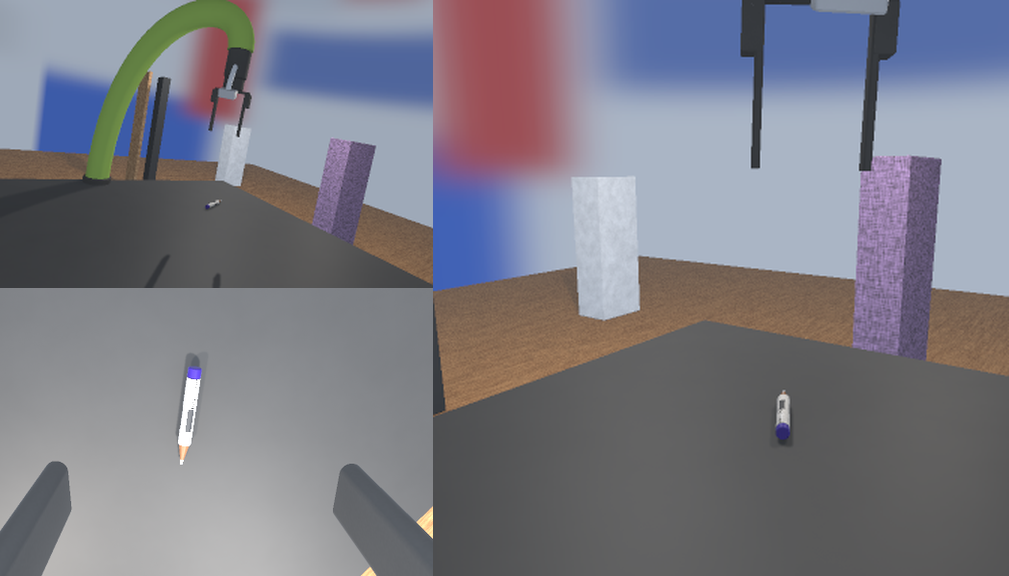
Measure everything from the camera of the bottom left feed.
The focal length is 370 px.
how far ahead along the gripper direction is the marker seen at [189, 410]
Roughly 230 millimetres
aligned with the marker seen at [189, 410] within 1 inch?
No
